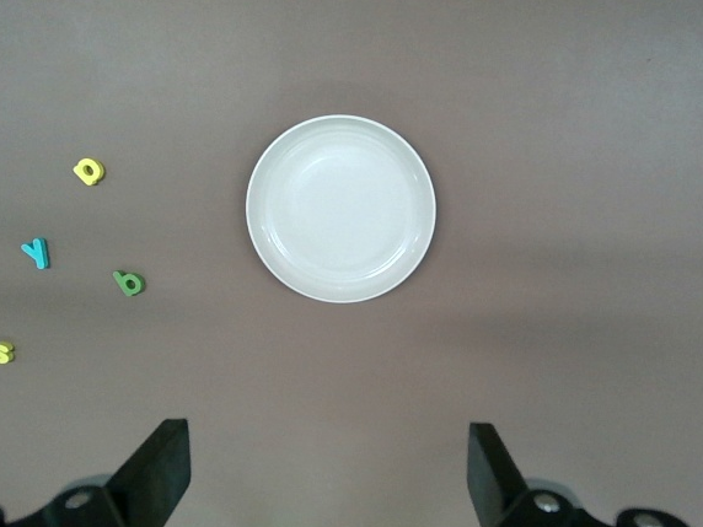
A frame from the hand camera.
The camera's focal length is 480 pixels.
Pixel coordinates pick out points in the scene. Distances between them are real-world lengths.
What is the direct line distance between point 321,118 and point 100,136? Approximately 0.241 meters.
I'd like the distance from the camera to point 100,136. Approximately 0.510 meters.
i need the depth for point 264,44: Approximately 0.480 meters.
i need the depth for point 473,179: Approximately 0.507 meters.
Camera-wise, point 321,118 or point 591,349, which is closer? Point 321,118.
